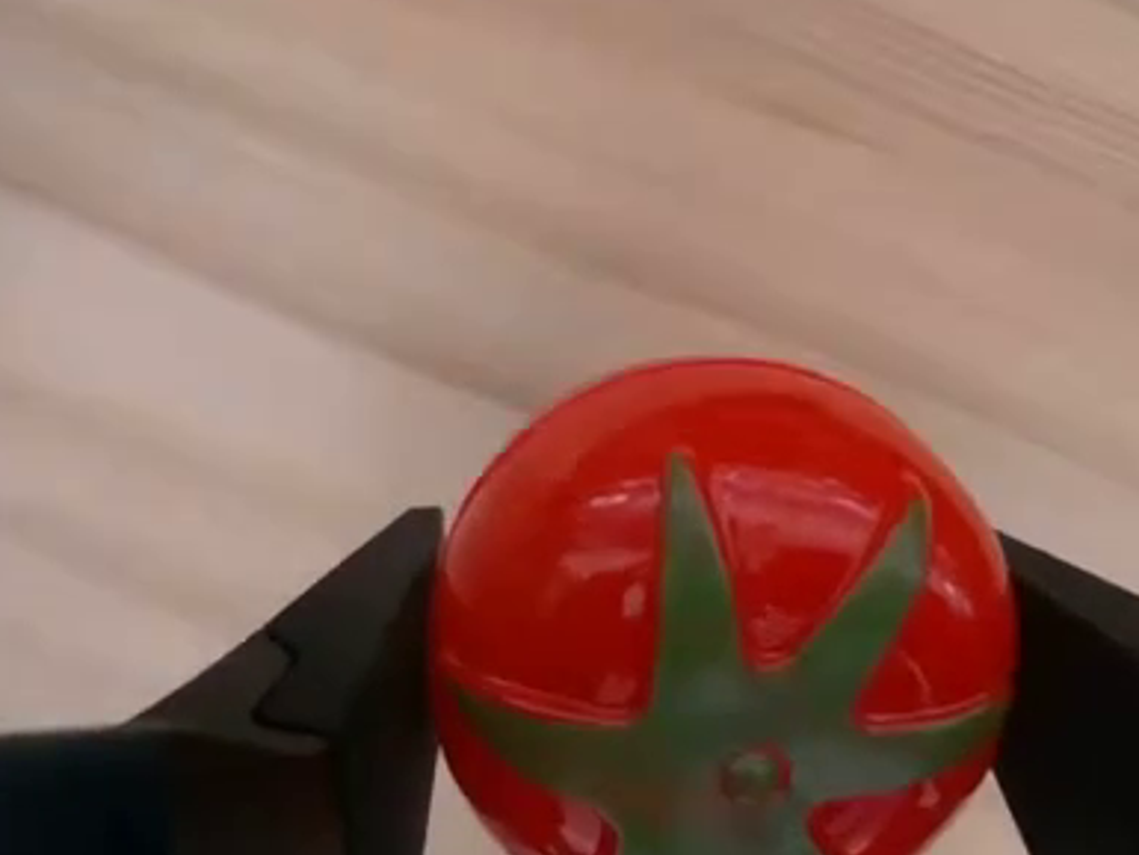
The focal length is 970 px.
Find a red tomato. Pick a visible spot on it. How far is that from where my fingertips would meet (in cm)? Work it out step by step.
Where the fingertips would meet: at (712, 568), depth ≈ 10.9 cm
Red tomato: at (720, 637), depth ≈ 7.6 cm
Ahead = object depth - fingertip depth = 7.6 - 10.9 = -3.3 cm
Right of the fingertips ≈ -0.3 cm
Down from the fingertips ≈ 0.0 cm
Straight-line distance = √(ahead² + right² + down²) = √((-3.3)² + (-0.3)² + 0.0²) = 3.3 cm
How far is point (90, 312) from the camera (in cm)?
16.2
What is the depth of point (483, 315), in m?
0.159
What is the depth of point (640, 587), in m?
0.076
